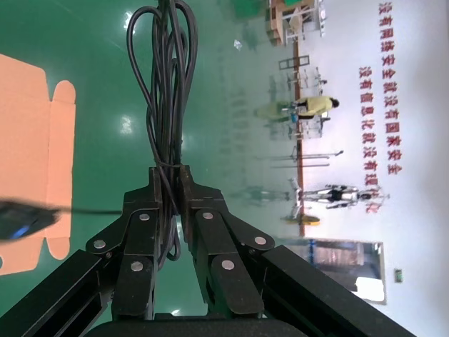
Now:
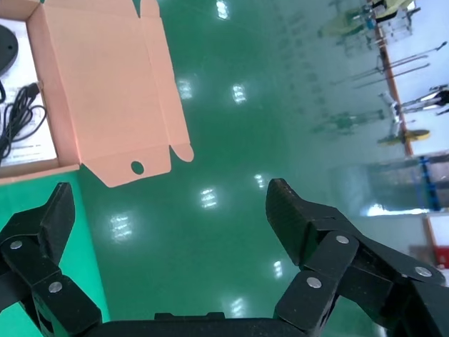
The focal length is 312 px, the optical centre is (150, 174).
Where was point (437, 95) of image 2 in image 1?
[329, 192]
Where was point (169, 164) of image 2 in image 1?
[36, 261]
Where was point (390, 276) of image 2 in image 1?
on the gripper
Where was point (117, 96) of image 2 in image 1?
out of view
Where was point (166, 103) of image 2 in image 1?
[54, 192]
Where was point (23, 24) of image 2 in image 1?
out of view
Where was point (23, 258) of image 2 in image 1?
on the gripper
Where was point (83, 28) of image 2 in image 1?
out of view
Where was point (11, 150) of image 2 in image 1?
out of view
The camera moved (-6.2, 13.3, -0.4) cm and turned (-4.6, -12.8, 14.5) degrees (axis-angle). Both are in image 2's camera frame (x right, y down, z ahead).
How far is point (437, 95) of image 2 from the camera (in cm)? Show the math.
In image 1: (329, 192)
Lens distortion: small
With the camera's turn undone = (329, 192) rotated by (4.6, 12.8, -14.5) degrees = (433, 104)
Parallax in y = 104 - 95 = 9 px, too small to triangulate
Estimated depth ≈ 447.9 cm
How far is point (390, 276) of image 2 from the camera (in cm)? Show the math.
In image 1: it moves with the camera, so can't triangulate
Estimated depth ≈ 9.2 cm
